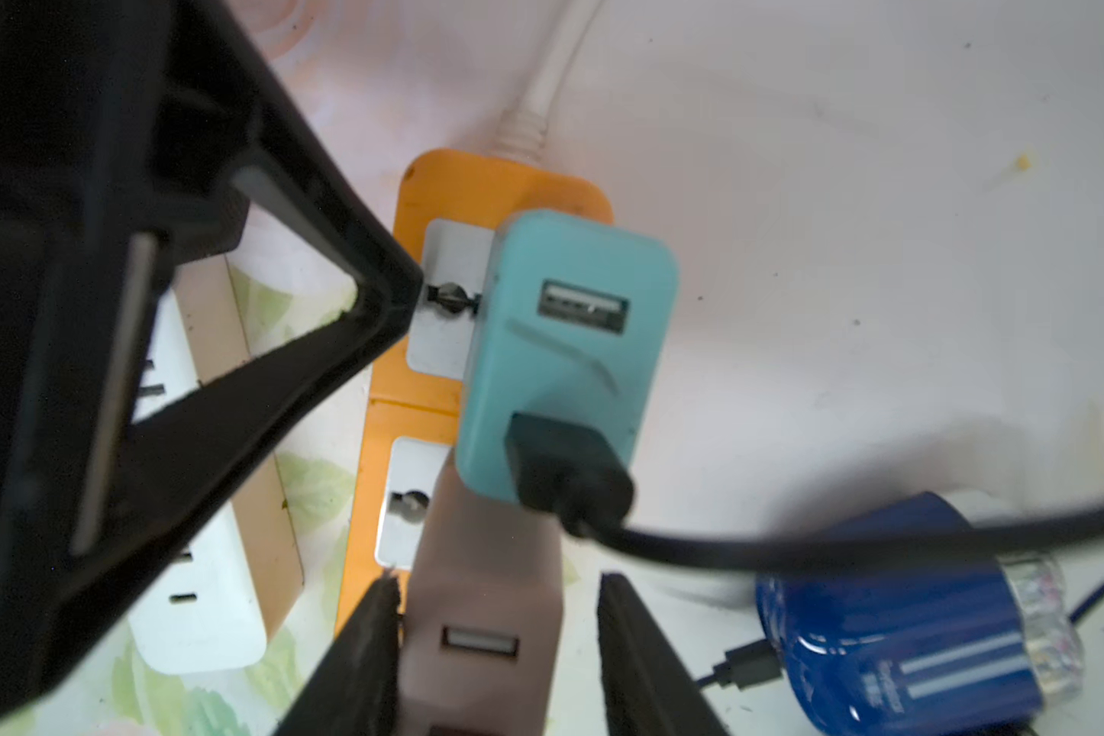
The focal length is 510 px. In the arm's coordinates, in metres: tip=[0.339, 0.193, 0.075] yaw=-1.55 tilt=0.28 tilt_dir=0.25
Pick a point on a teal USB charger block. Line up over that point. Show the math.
Teal USB charger block: at (576, 310)
Spot straight below the gripper: (502, 597)
Error right in the picture ≈ 0.012 m
Error up in the picture ≈ 0.050 m
Picture right, in the arm's axes = (cos(yaw), sin(yaw)) = (cos(-1.55), sin(-1.55)) = (0.021, -1.000)
Picture up, in the arm's axes = (-sin(yaw), cos(yaw)) = (1.000, 0.021)
Move = error right × picture right + error up × picture up = 0.012 × (0.021, -1.000) + 0.050 × (1.000, 0.021) = (0.050, -0.011) m
Goal = tip + move = (0.339, 0.193) + (0.050, -0.011) = (0.389, 0.182) m
Distance to move = √(0.050² + (-0.011)²) = 0.051 m
Lined up to begin with (within 0.02 m)? 0.051 ≥ 0.02, so no
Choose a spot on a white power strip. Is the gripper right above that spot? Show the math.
White power strip: at (194, 618)
Spot straight below the gripper: (502, 597)
Error right in the picture ≈ -0.097 m
Error up in the picture ≈ -0.049 m
Picture right, in the arm's axes = (cos(yaw), sin(yaw)) = (cos(-1.55), sin(-1.55)) = (0.021, -1.000)
Picture up, in the arm's axes = (-sin(yaw), cos(yaw)) = (1.000, 0.021)
Move = error right × picture right + error up × picture up = -0.097 × (0.021, -1.000) + (-0.049) × (1.000, 0.021) = (-0.051, 0.096) m
Goal = tip + move = (0.339, 0.193) + (-0.051, 0.096) = (0.288, 0.289) m
Distance to move = √((-0.051)² + 0.096²) = 0.109 m
Lined up (within 0.02 m)? 0.109 ≥ 0.02, so no
